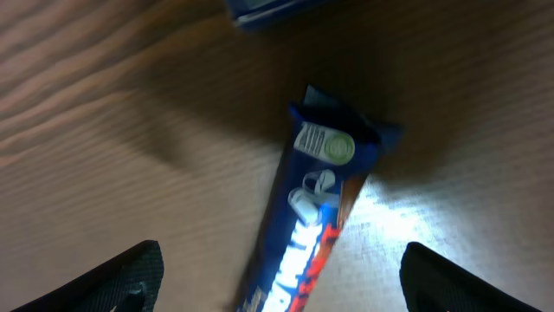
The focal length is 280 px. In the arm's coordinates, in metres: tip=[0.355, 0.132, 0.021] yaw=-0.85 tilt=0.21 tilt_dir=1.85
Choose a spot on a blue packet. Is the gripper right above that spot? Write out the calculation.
Blue packet: at (339, 143)
Going straight down, the gripper lands at: (282, 234)
Offset right in the image ~ 0.018 m
Offset up in the image ~ 0.037 m
Image right, in the arm's axes = (cos(yaw), sin(yaw)) = (cos(-0.85), sin(-0.85)) = (0.660, -0.751)
Image up, in the arm's axes = (-sin(yaw), cos(yaw)) = (0.751, 0.660)
Move = offset right * image right + offset up * image up = 0.018 * (0.660, -0.751) + 0.037 * (0.751, 0.660) = (0.040, 0.011) m
Target = tip + move = (0.355, 0.132) + (0.040, 0.011) = (0.395, 0.143) m
Distance to move = sqrt(0.040**2 + 0.011**2) = 0.041 m
Lined up (within 0.02 m)? 0.041 >= 0.02, so no
